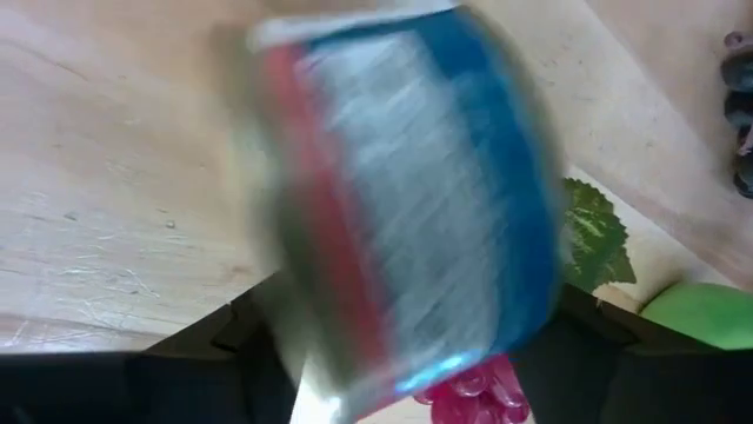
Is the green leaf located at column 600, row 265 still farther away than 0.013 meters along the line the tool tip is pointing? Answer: yes
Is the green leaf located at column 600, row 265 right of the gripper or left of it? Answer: right
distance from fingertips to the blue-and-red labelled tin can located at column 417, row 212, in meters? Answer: 0.043 meters
